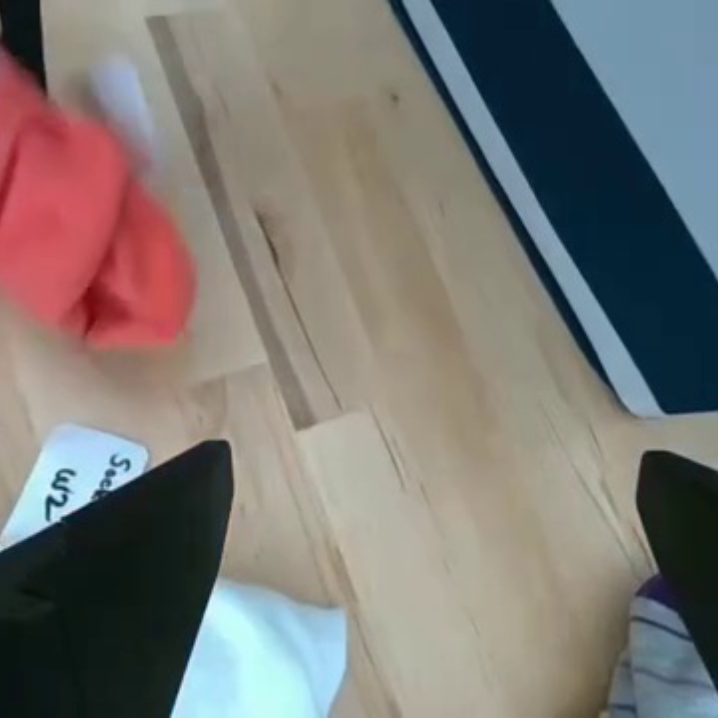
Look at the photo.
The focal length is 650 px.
my fingertips and the small printed tag at x=80, y=485: how far apart? The small printed tag at x=80, y=485 is 17.1 centimetres away.
